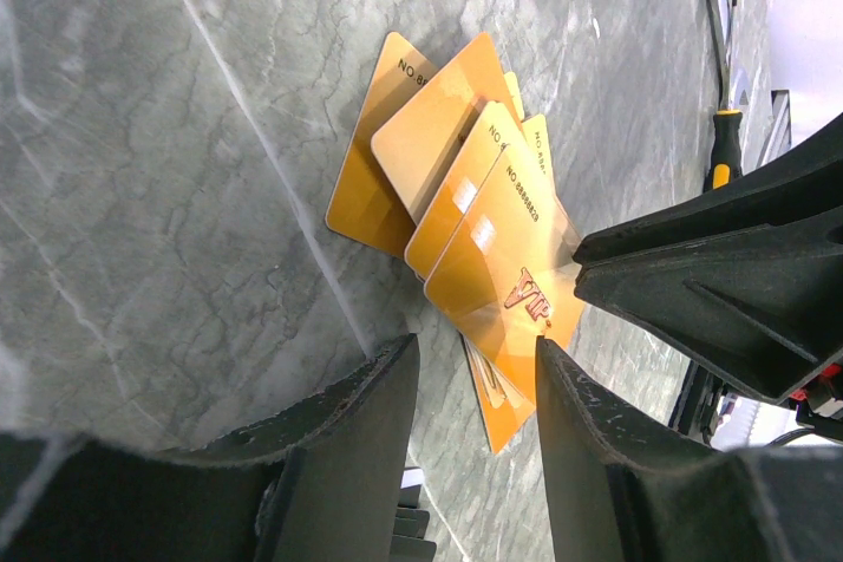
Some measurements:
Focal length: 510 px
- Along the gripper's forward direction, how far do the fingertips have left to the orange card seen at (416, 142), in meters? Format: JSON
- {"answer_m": 0.030}
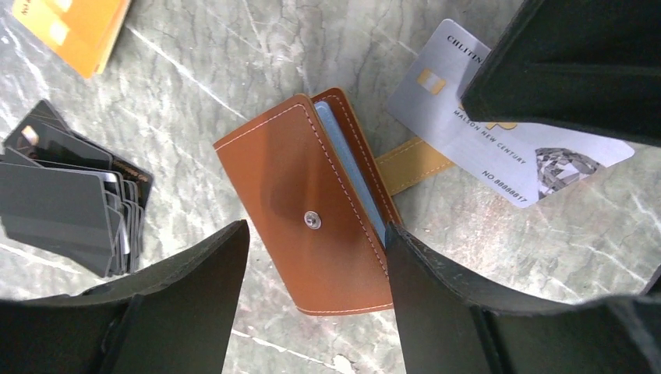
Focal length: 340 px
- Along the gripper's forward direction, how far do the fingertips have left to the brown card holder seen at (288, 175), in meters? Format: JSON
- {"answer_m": 0.016}
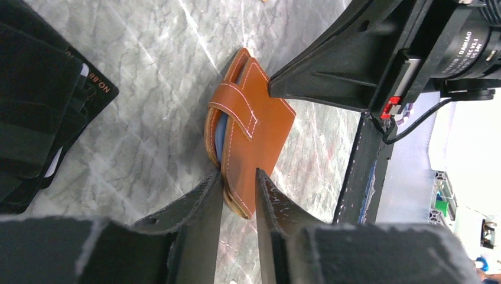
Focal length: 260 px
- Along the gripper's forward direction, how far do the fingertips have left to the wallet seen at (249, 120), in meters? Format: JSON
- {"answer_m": 0.046}
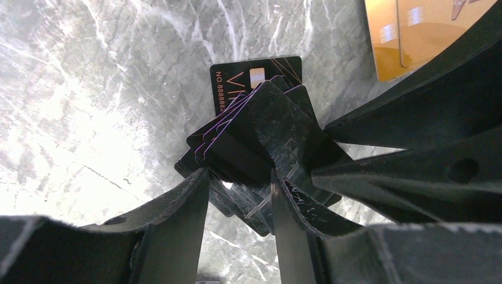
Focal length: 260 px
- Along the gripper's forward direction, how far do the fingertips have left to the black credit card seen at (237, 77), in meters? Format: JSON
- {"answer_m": 0.039}
